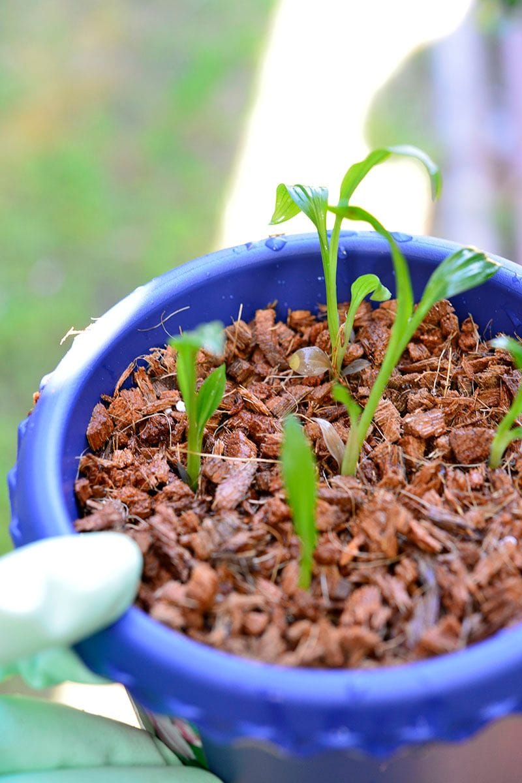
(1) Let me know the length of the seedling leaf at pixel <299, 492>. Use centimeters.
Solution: ~4.5 centimetres
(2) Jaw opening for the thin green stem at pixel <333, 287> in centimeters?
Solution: ~0.4 centimetres
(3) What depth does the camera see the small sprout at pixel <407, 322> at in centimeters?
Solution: ~34.7 centimetres
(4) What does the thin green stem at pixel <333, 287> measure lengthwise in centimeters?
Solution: ~4.9 centimetres
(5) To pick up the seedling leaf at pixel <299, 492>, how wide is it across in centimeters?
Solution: ~0.8 centimetres
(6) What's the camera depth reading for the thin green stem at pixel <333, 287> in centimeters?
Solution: ~39.2 centimetres
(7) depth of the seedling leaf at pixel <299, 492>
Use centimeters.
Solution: ~32.0 centimetres
